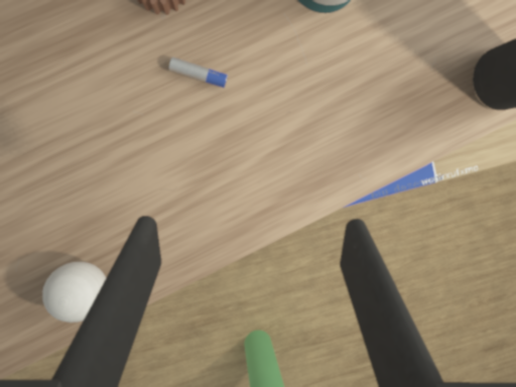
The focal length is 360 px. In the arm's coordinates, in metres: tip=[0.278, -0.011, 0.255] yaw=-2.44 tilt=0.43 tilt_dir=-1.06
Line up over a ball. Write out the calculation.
Ball: pixel (72, 290)
Spot straight below the gripper: (234, 201)
Error right in the image ≈ -0.112 m
Error up in the image ≈ -0.058 m
Image right, in the arm's axes = (cos(yaw), sin(yaw)) = (cos(-2.44), sin(-2.44)) = (-0.764, -0.645)
Image up, in the arm's axes = (-sin(yaw), cos(yaw)) = (0.645, -0.764)
Move = error right · image right + error up · image up = -0.112 · (-0.764, -0.645) + (-0.058) · (0.645, -0.764) = (0.048, 0.117) m
New position = tip + move = (0.278, -0.011) + (0.048, 0.117) = (0.326, 0.106) m
Length of the move = √(0.048² + 0.117²) = 0.126 m
Lined up to begin with (within 0.02 m)? 0.126 ≥ 0.02, so no
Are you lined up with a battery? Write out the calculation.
Battery: pixel (198, 72)
Spot straight below the gripper: (234, 201)
Error right in the image ≈ -0.029 m
Error up in the image ≈ 0.099 m
Image right, in the arm's axes = (cos(yaw), sin(yaw)) = (cos(-2.44), sin(-2.44)) = (-0.764, -0.645)
Image up, in the arm's axes = (-sin(yaw), cos(yaw)) = (0.645, -0.764)
Move = error right · image right + error up · image up = -0.029 · (-0.764, -0.645) + 0.099 · (0.645, -0.764) = (0.086, -0.057) m
New position = tip + move = (0.278, -0.011) + (0.086, -0.057) = (0.364, -0.068) m
Length of the move = √(0.086² + (-0.057)²) = 0.103 m
Lined up (within 0.02 m)? 0.103 ≥ 0.02, so no
